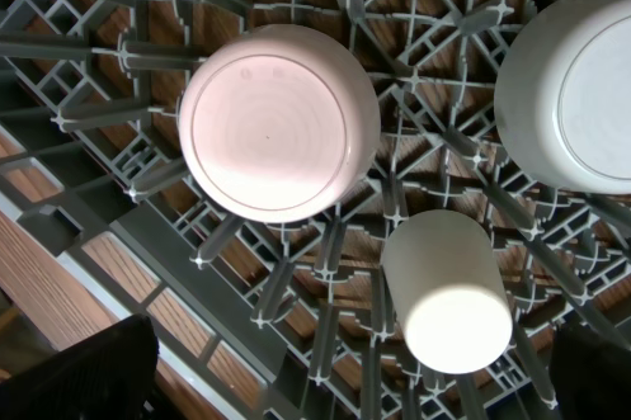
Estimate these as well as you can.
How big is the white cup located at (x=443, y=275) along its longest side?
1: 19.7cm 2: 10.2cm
2
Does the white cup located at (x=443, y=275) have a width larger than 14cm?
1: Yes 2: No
2
